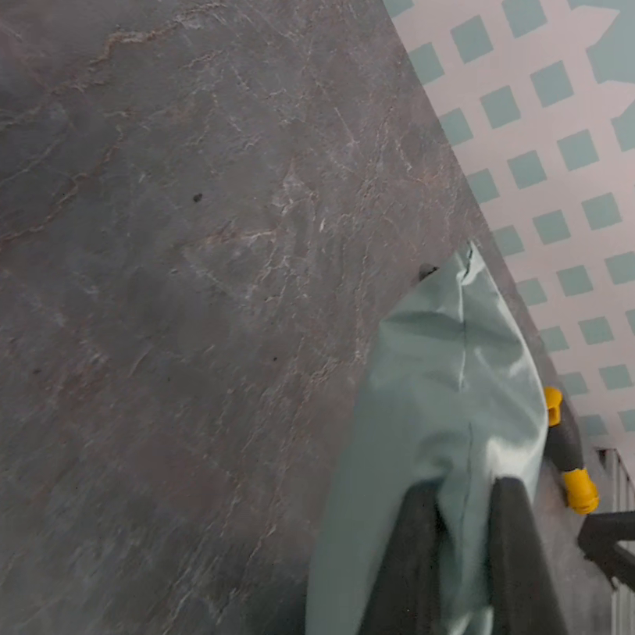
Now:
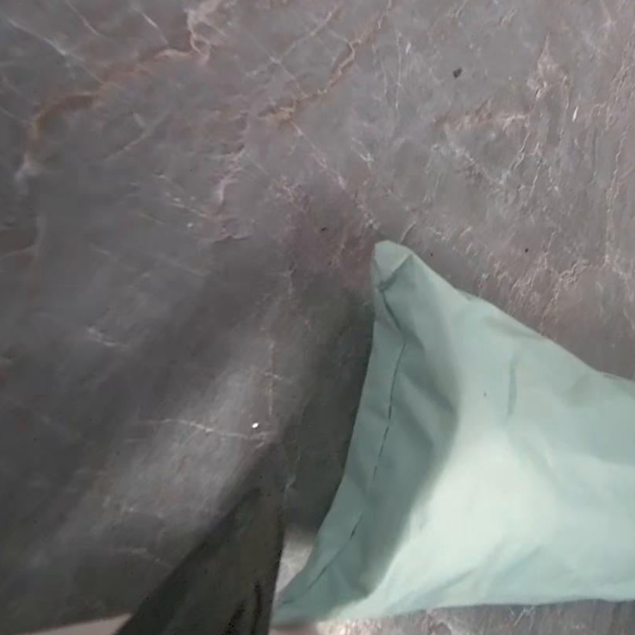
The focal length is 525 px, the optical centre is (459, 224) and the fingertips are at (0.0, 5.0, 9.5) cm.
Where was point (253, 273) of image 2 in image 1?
out of view
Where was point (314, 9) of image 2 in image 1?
[28, 146]
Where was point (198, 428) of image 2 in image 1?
out of view
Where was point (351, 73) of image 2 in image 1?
[74, 207]
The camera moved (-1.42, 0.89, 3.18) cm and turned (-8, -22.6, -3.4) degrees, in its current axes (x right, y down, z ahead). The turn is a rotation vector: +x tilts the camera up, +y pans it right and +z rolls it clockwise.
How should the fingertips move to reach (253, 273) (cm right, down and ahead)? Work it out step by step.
Match in image 1: out of view, so can't triangulate
Depth ≈ 13.7 cm
Right of the camera = (x - centre x) · depth / focal length = (253 - 459) · 13.7 / 525 = -5.4 cm
Down from the camera = (y - centre y) · depth / focal length = (273 - 224) · 13.7 / 525 = 1.3 cm
From the fingertips = (right, down, depth) - fingertips = (-5.4, 1.3, 13.7) - (0.0, 5.0, 9.5) = (-5.4, -3.7, 4.2) cm
Between the fingers? no
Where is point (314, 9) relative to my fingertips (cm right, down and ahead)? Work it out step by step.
Match in image 1: (28, 146)
Lens distortion: small, but non-square pixels can throw off triangulation
Depth ≈ 16.2 cm
Right of the camera ≈ -4.5 cm
Down from the camera ≈ -6.2 cm
From the fingertips = (right, down, depth) - fingertips = (-4.5, -6.2, 16.2) - (0.0, 5.0, 9.5) = (-4.5, -11.2, 6.7) cm
Between the fingers? no
